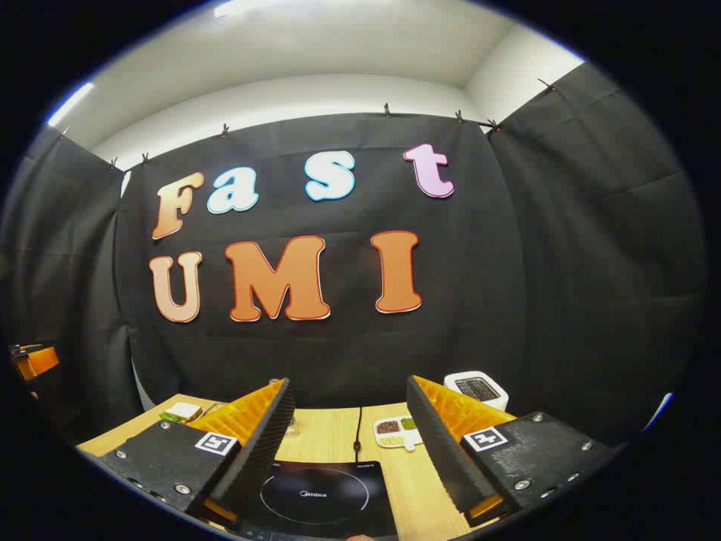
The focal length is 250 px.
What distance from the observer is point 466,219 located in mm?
841

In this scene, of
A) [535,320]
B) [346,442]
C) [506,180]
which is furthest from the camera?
[506,180]

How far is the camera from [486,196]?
860mm

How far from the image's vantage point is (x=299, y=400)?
755 millimetres

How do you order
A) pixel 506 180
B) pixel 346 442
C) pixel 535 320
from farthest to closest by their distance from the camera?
pixel 506 180 > pixel 535 320 > pixel 346 442

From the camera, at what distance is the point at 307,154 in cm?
84.1

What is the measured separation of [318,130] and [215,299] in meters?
0.890

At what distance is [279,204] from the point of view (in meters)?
0.814

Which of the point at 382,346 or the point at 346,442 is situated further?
the point at 382,346

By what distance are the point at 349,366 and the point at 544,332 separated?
76.2 cm

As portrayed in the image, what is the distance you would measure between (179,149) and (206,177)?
1.050ft

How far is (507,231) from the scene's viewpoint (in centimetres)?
83.7

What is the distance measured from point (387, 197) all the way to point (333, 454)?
3.063 ft

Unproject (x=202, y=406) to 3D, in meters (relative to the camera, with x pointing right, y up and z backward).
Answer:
(-0.591, -0.587, -0.618)

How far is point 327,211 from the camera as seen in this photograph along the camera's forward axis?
0.816 meters

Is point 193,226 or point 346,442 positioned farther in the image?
point 193,226

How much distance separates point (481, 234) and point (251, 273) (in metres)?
0.863

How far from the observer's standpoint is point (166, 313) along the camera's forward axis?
74.5cm

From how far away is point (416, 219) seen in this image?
0.831 m

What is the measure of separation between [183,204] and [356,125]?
84.0cm

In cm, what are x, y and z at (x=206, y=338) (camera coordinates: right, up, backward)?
(-59.3, -29.8, -75.8)

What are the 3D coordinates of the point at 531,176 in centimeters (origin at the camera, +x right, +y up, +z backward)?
(72.7, 45.2, -74.5)
